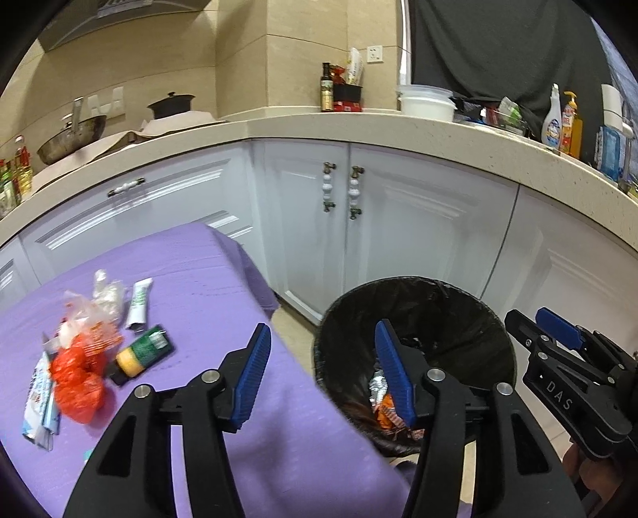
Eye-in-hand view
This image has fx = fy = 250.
**Quick one: depth of the point at [333, 314]?
A: 12.8 inches
B: 27.2 inches**
A

**Find the distance between the dark lidded pot at [171, 104] and the camera.
A: 11.2 inches
B: 23.9 inches
C: 2.5 inches
D: 5.3 inches**
B

**how far is it the point at [333, 314] to the dark lidded pot at [171, 104]
A: 20.5 inches
B: 62.2 inches
C: 35.7 inches
D: 11.8 inches**
C

**Which of the point at [319, 329] and the point at [187, 397] is at the greater distance from the camera?
A: the point at [319, 329]
B: the point at [187, 397]**
A

